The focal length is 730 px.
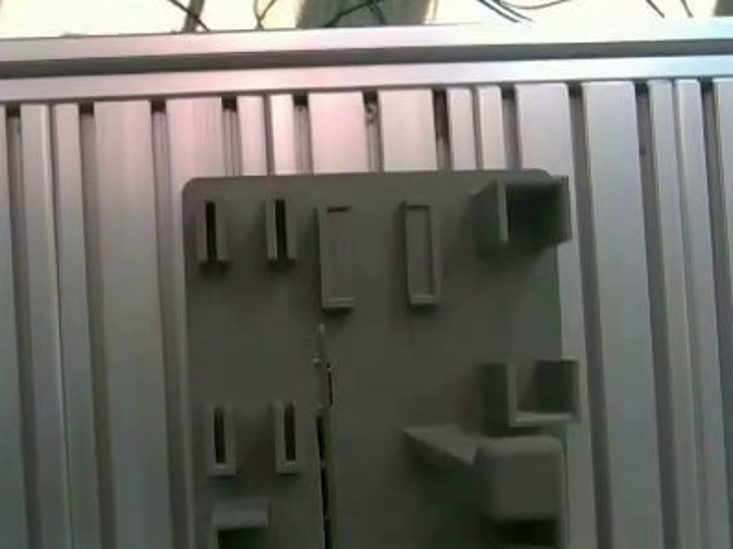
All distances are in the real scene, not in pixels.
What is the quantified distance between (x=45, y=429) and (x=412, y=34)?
302 mm

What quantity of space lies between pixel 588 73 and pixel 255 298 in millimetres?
232

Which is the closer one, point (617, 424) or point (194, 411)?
point (194, 411)

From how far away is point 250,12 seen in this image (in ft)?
4.225

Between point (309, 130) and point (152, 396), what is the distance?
0.568 feet

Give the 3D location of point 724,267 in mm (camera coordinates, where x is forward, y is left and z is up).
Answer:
(447, -206, 3)

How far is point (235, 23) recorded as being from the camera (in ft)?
4.207

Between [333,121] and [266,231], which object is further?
[333,121]

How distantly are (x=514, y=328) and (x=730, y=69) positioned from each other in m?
0.202

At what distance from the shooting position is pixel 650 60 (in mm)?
454

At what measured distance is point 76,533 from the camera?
0.372 m

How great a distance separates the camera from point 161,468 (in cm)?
38.3

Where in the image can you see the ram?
(325, 450)

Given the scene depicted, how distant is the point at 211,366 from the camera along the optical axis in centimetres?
38.7

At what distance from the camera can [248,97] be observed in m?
0.416

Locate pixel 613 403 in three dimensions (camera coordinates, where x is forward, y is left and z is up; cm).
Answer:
(42.5, -14.0, -7.4)

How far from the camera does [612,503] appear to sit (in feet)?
1.373

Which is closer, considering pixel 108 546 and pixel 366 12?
pixel 108 546

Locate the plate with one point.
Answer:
(442, 357)
